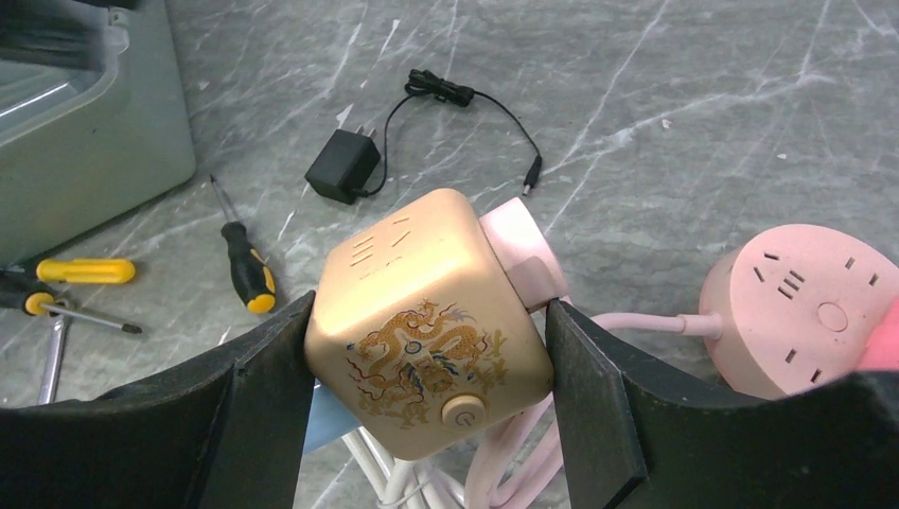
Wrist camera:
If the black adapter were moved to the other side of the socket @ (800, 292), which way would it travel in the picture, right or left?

right

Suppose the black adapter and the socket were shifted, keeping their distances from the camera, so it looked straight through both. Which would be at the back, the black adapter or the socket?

the black adapter

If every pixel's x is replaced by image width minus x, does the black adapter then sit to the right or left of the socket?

right

